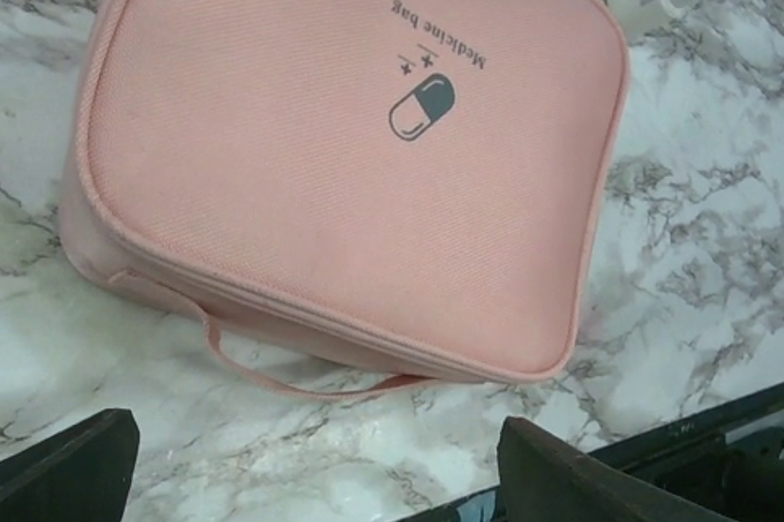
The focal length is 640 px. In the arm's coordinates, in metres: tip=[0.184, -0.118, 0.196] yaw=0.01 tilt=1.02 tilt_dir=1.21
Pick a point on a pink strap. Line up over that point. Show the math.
Pink strap: at (140, 286)
Where the gripper would land: (133, 407)
Error right in the picture ≈ -0.008 m
Error up in the picture ≈ 0.052 m
Picture right, in the arm's axes = (cos(yaw), sin(yaw)) = (cos(0.01), sin(0.01)) = (1.000, 0.010)
Picture up, in the arm's axes = (-sin(yaw), cos(yaw)) = (-0.010, 1.000)
Move = error right × picture right + error up × picture up = -0.008 × (1.000, 0.010) + 0.052 × (-0.010, 1.000) = (-0.009, 0.052) m
New position = tip + move = (0.184, -0.118) + (-0.009, 0.052) = (0.175, -0.066) m
Distance to move = √((-0.009)² + 0.052²) = 0.053 m
Already lined up (within 0.02 m)? 0.053 ≥ 0.02, so no
